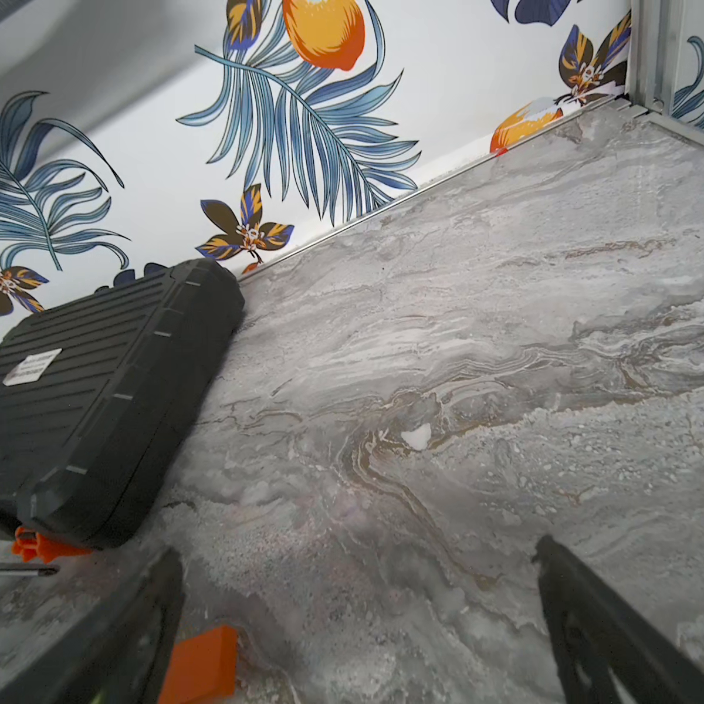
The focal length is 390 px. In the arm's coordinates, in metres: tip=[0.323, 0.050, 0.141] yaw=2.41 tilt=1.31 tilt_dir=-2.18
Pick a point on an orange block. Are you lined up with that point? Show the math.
Orange block: pixel (203, 658)
Going straight down, the gripper lands at: (479, 676)
Offset right in the picture ≈ -0.147 m
Offset up in the picture ≈ 0.012 m
Picture right, in the arm's axes = (cos(yaw), sin(yaw)) = (cos(2.41), sin(2.41)) = (-0.744, 0.668)
Picture up, in the arm's axes = (-sin(yaw), cos(yaw)) = (-0.668, -0.744)
Move = offset right * picture right + offset up * picture up = -0.147 * (-0.744, 0.668) + 0.012 * (-0.668, -0.744) = (0.101, -0.107) m
Goal = tip + move = (0.323, 0.050) + (0.101, -0.107) = (0.424, -0.057) m
Length of the move = sqrt(0.101^2 + (-0.107)^2) = 0.147 m
Lined up (within 0.02 m)? 0.147 >= 0.02, so no
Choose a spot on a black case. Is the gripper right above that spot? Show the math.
Black case: pixel (51, 453)
Going straight down, the gripper lands at: (479, 676)
Offset right in the picture ≈ -0.283 m
Offset up in the picture ≈ 0.128 m
Picture right, in the arm's axes = (cos(yaw), sin(yaw)) = (cos(2.41), sin(2.41)) = (-0.744, 0.668)
Picture up, in the arm's axes = (-sin(yaw), cos(yaw)) = (-0.668, -0.744)
Move = offset right * picture right + offset up * picture up = -0.283 * (-0.744, 0.668) + 0.128 * (-0.668, -0.744) = (0.125, -0.284) m
Goal = tip + move = (0.323, 0.050) + (0.125, -0.284) = (0.448, -0.234) m
Length of the move = sqrt(0.125^2 + (-0.284)^2) = 0.310 m
Lined up (within 0.02 m)? 0.310 >= 0.02, so no
